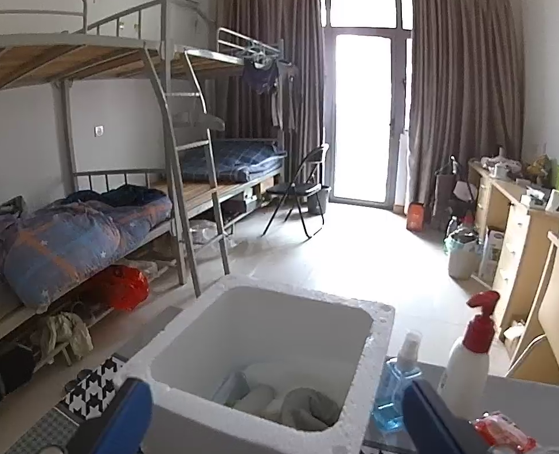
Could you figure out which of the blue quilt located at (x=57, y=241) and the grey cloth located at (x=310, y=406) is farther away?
The blue quilt

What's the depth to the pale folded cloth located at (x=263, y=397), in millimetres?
318 mm

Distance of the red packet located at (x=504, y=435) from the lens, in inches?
10.9 in

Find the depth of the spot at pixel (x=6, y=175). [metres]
1.761 m

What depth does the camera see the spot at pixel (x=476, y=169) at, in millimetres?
2718 mm

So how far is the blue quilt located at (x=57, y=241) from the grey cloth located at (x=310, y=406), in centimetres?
121.5 cm

